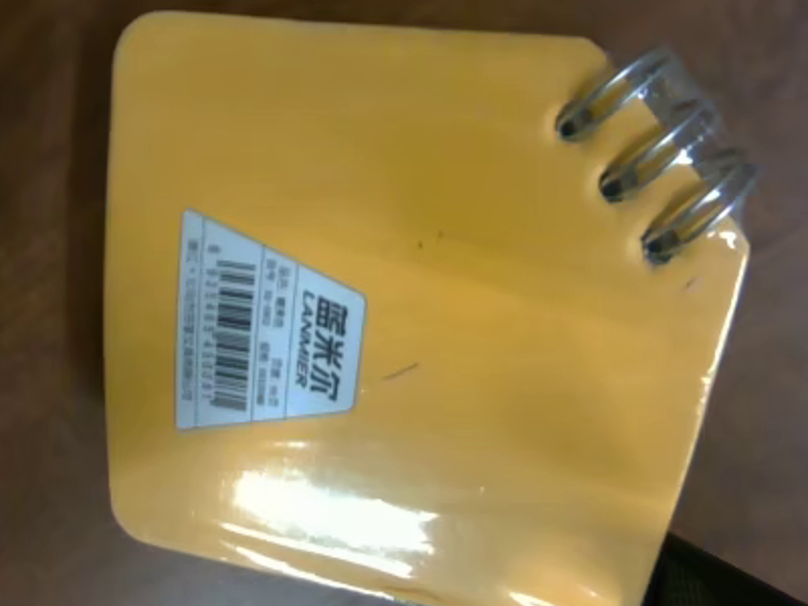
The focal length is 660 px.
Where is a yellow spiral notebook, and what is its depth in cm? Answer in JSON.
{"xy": [425, 263], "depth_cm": 8.1}
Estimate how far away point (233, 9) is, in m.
0.09
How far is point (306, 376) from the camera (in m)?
0.09
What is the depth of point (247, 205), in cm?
8.5
